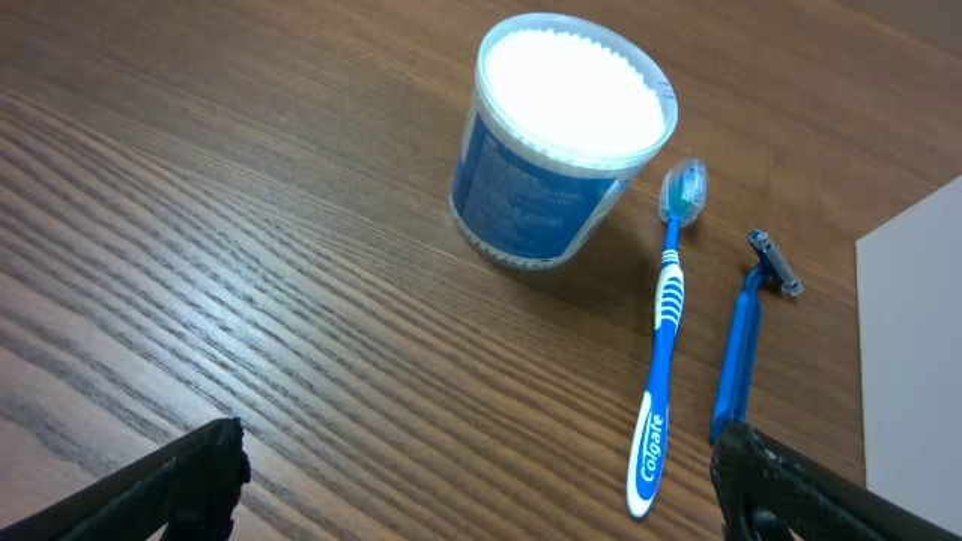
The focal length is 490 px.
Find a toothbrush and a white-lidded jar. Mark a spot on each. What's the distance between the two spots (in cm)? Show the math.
Toothbrush: at (686, 179), depth ≈ 26.5 cm
White-lidded jar: at (543, 182), depth ≈ 18.4 cm
Gap in the image plane ≈ 9.0 cm
Depth gap = 26.5 - 18.4 = 8.1 cm
Straight-line distance = sqrt(gap in the image plane^2 + depth gap^2) = sqrt(9.0^2 + 8.1^2) = 12.1 cm
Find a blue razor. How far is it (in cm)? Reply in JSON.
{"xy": [773, 269], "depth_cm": 25.7}
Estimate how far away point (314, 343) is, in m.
0.199
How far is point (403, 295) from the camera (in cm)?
21.8
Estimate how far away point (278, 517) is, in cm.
16.6
